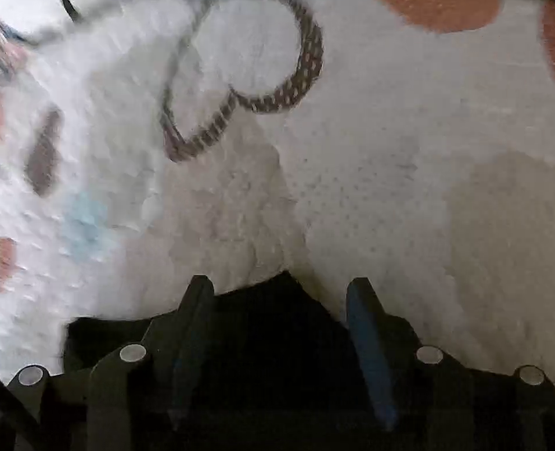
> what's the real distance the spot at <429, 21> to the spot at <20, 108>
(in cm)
37.5
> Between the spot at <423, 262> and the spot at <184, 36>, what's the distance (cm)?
19.1
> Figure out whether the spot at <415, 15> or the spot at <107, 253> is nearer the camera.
spot at <415, 15>
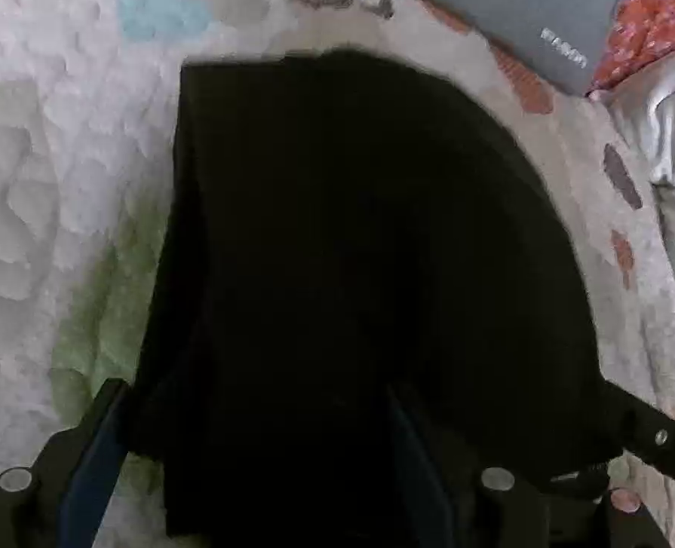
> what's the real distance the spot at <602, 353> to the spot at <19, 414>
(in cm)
33.2
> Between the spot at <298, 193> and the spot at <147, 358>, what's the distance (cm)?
6.2
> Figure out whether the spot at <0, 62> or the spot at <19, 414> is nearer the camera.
spot at <19, 414>
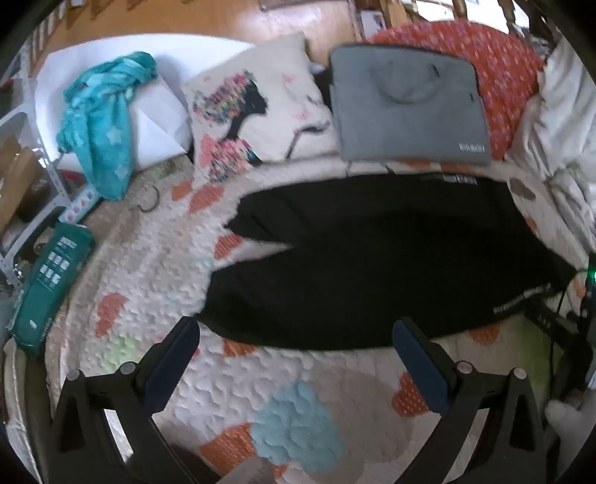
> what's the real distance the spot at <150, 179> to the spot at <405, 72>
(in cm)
73.9
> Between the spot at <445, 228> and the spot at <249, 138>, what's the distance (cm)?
42.1
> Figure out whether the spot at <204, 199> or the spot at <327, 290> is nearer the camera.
spot at <327, 290>
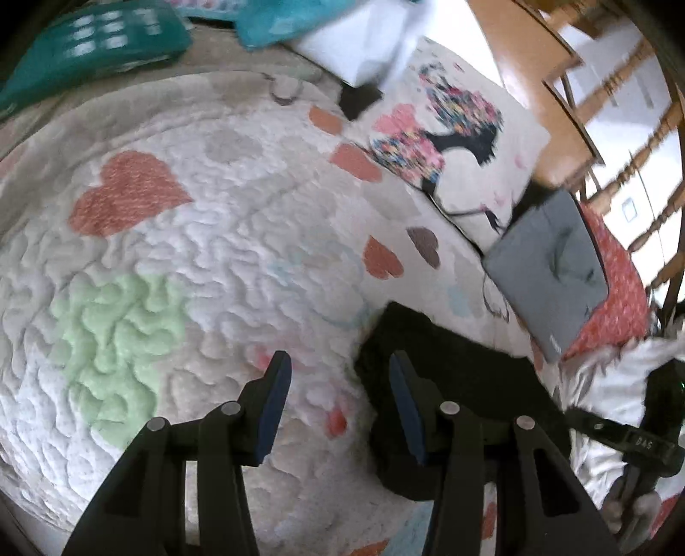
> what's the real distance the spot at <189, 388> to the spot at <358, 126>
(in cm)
45.0
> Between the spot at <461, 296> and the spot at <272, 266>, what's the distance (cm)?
29.5
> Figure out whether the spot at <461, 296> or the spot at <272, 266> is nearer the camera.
spot at <272, 266>
